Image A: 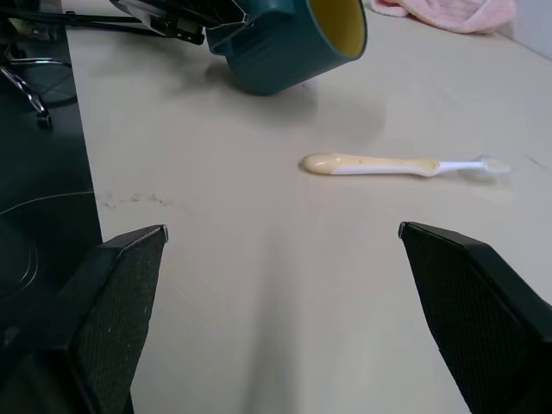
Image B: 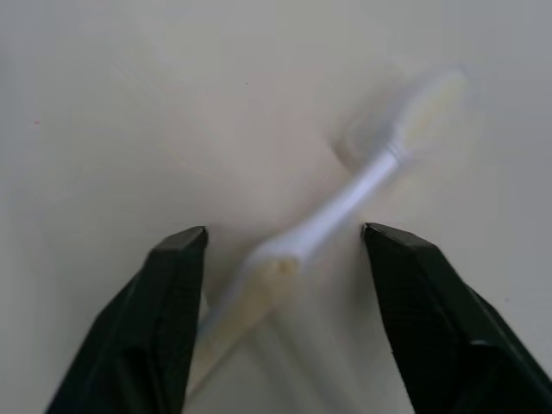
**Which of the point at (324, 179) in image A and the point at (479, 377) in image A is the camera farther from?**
The point at (324, 179) in image A

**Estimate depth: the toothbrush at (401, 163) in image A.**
267mm

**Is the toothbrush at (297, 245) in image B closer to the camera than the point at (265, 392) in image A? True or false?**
True

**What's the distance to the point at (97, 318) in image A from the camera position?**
60mm

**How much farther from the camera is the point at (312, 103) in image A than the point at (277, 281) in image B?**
239mm

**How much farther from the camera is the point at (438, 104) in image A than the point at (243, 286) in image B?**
303mm

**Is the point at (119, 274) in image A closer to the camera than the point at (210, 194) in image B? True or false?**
True

